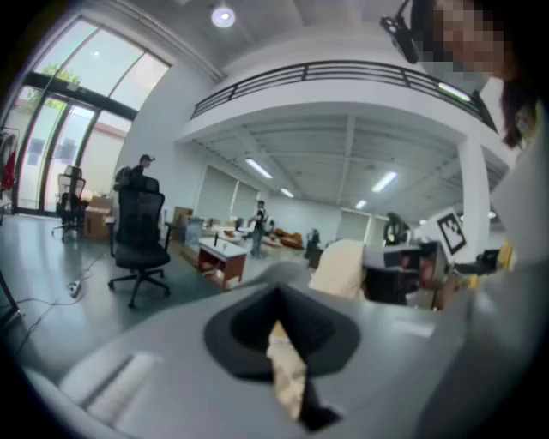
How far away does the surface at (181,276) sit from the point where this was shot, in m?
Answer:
1.388 m or so.
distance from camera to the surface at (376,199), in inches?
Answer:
Depth: 156.5 in.
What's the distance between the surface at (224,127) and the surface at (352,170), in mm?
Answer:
The distance is about 2900 mm.
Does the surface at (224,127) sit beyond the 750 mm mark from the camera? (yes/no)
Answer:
yes
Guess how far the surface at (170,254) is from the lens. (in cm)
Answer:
Roughly 183.0 cm.
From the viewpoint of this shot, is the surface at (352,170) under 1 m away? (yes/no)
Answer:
no
